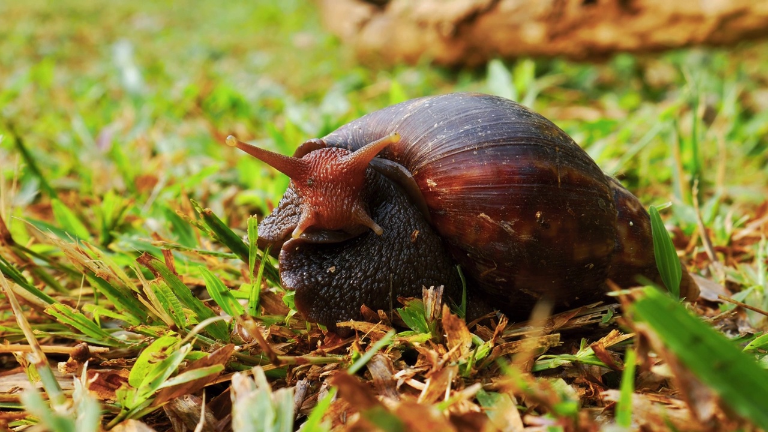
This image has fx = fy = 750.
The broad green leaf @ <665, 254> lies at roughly 157 mm from the camera.
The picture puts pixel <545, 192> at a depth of 151 mm.
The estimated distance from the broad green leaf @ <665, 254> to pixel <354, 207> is 66 mm.
